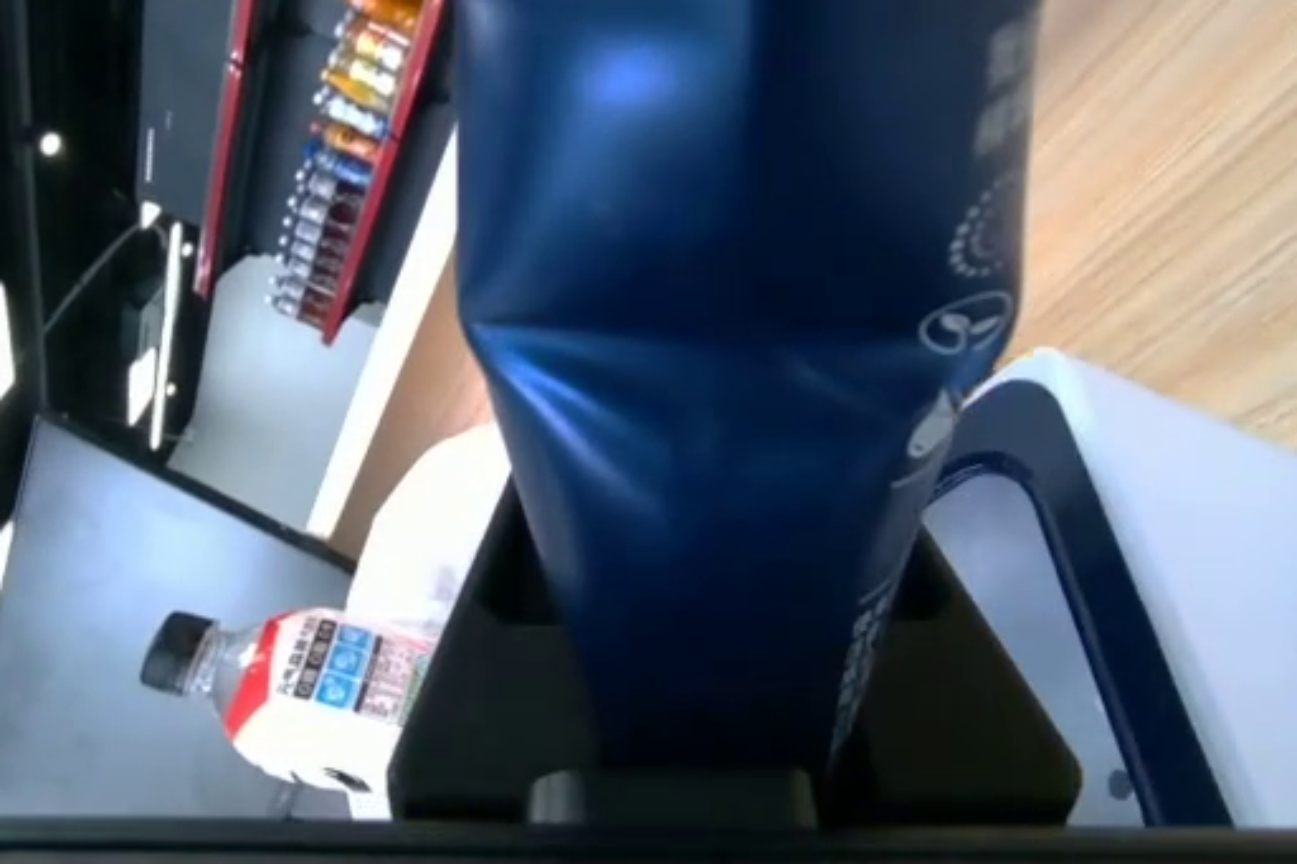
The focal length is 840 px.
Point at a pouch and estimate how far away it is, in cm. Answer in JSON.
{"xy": [730, 330], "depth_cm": 4.9}
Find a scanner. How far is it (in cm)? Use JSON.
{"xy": [1186, 586], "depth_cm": 12.0}
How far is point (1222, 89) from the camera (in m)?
0.22
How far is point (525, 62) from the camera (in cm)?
4.5
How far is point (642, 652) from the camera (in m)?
0.06
